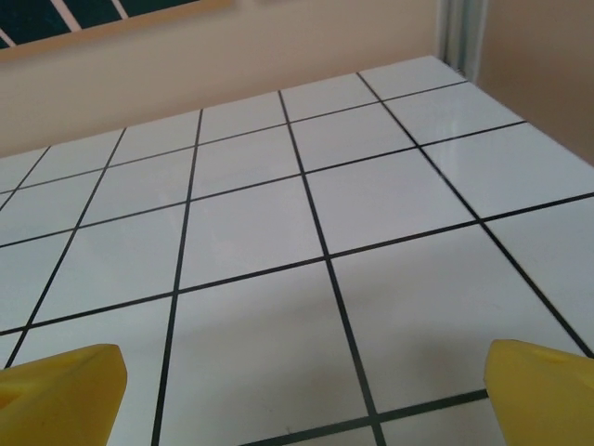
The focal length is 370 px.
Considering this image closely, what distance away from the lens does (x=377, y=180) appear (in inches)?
11.16

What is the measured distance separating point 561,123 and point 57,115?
1.825 ft

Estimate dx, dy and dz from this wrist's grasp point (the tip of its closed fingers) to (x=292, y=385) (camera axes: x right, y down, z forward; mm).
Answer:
(-4, 41, 82)

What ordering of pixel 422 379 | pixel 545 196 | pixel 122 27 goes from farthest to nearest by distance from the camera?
pixel 122 27
pixel 545 196
pixel 422 379

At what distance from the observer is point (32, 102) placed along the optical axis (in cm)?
43.8

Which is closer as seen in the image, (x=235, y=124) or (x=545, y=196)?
(x=545, y=196)

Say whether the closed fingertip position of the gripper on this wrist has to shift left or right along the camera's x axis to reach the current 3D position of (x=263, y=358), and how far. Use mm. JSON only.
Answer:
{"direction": "left", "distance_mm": 19}

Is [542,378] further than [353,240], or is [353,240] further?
[353,240]

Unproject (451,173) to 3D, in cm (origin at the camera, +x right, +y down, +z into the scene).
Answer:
(11.6, -4.0, 27.3)

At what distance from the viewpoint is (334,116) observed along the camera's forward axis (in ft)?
1.234

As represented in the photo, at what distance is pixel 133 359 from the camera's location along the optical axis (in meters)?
0.202

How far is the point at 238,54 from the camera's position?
0.442 m

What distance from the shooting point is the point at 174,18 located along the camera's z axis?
408mm

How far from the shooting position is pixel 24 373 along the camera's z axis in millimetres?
74

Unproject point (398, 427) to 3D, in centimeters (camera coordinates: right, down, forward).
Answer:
(4.3, 8.4, 15.3)

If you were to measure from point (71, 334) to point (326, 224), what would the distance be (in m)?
0.177

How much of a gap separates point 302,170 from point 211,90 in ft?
0.737

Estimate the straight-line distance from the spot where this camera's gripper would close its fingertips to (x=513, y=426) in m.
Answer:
0.050

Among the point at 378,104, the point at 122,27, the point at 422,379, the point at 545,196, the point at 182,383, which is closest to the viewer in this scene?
the point at 422,379

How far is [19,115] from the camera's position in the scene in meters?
0.445

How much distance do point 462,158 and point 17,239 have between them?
0.380m

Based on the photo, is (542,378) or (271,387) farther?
(271,387)

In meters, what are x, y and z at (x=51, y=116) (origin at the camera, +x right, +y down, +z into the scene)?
(-0.305, -0.137, 0.452)

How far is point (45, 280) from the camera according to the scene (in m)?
0.267

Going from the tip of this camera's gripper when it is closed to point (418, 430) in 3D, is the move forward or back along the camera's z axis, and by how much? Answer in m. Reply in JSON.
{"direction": "forward", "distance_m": 0.058}

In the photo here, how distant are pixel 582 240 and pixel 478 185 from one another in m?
0.072

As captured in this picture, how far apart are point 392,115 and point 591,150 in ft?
0.554
